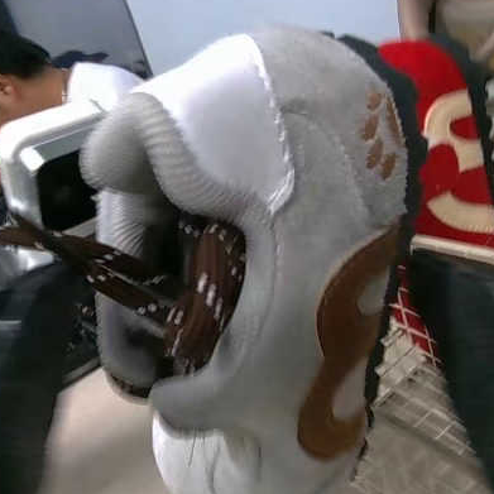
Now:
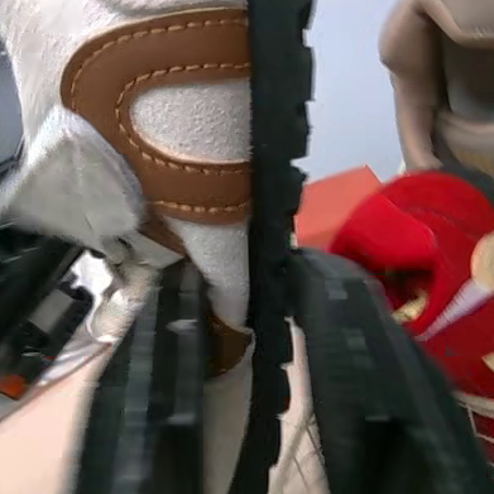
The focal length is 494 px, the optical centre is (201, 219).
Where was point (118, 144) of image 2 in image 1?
moved
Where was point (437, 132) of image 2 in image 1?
[437, 9]
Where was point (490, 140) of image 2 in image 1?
[477, 14]
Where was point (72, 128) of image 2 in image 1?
moved
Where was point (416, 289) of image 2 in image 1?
hidden
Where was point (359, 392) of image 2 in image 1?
on the gripper
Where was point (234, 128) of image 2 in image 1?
moved
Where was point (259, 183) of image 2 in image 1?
moved
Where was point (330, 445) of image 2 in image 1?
on the gripper
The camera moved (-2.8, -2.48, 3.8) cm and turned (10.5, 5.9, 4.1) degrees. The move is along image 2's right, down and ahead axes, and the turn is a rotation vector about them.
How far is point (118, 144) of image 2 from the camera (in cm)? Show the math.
Same point in image 1: it moved, so can't triangulate
Depth ≈ 8.6 cm
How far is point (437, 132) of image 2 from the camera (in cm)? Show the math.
Same point in image 1: (437, 9)
Lens distortion: too large to triangulate
Depth ≈ 22.9 cm
